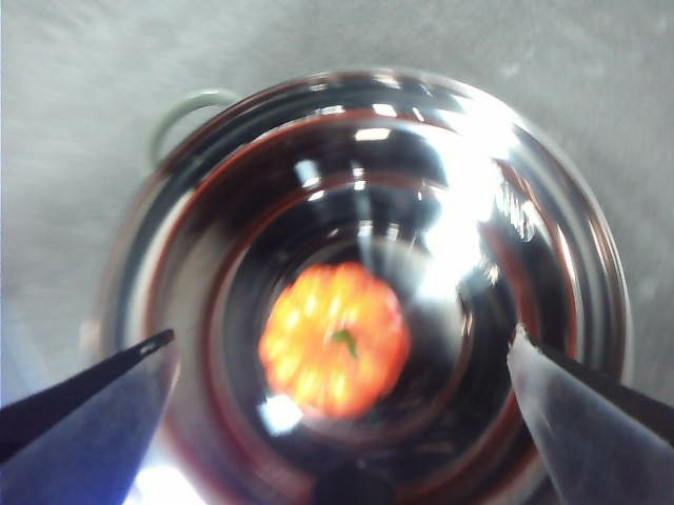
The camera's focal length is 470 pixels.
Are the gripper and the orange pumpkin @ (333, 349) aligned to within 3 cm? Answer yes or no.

No.

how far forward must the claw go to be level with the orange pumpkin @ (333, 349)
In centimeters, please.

About 8.4 cm.

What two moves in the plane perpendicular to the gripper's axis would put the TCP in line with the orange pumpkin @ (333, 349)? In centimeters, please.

Left: 0.6 cm; down: 5.7 cm.

